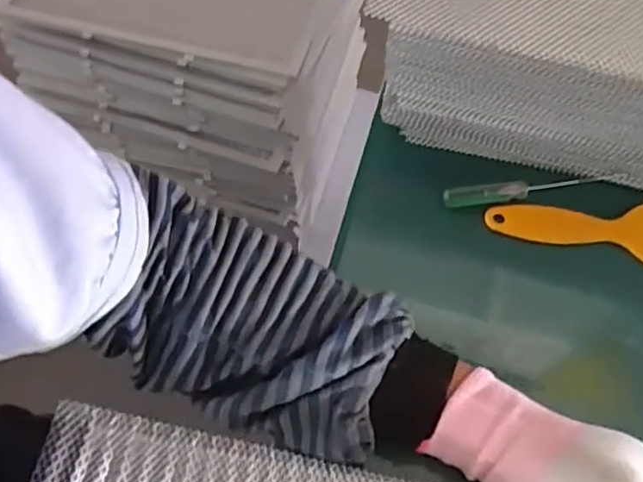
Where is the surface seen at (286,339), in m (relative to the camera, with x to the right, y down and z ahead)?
(-0.019, 0.051, 0.345)

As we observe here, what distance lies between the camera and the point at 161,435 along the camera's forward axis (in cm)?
32.5

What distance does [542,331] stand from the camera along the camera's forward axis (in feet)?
2.151

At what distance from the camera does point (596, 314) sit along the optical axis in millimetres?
633

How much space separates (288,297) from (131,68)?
401 mm

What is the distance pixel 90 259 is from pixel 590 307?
500mm

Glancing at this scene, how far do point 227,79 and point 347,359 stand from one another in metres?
0.375

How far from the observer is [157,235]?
34.6 centimetres

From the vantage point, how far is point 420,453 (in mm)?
366

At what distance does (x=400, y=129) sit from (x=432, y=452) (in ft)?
0.758

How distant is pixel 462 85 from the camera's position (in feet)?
1.369

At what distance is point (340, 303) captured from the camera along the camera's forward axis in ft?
1.193

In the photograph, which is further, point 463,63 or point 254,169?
point 254,169

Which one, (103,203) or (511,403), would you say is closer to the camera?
(103,203)

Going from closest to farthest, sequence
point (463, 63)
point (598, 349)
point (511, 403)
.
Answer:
point (511, 403)
point (463, 63)
point (598, 349)

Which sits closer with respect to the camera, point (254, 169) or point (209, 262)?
point (209, 262)

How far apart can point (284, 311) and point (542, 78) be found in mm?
209

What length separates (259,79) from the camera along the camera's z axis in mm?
615

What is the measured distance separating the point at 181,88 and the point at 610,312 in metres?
0.476

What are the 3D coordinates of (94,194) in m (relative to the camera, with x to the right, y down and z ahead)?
(-0.109, -0.023, 0.304)

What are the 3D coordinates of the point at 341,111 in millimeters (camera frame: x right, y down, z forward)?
(31, -204, 991)

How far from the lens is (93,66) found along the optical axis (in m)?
0.660

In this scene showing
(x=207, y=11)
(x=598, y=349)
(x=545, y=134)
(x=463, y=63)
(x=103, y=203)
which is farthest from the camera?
(x=207, y=11)
